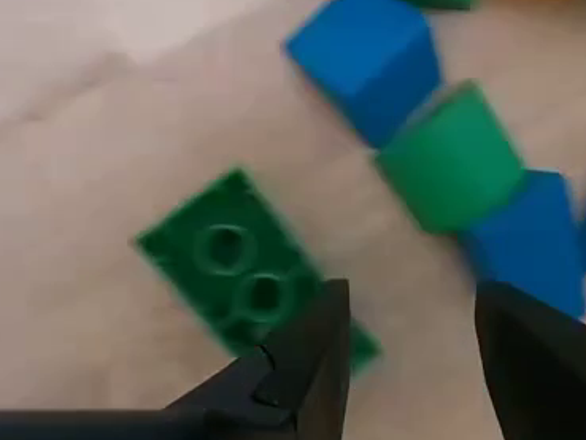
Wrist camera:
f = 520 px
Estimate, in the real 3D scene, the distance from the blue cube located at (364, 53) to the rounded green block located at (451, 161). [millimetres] Somewhere around 37 mm.
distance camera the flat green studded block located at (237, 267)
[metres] 0.133 m, roughly.
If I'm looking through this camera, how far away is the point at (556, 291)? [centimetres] 14.9 cm, roughly.
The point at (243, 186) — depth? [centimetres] Close to 13.1 cm.
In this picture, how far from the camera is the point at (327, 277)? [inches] 6.2 in.
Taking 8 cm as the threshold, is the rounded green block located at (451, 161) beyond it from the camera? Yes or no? Yes
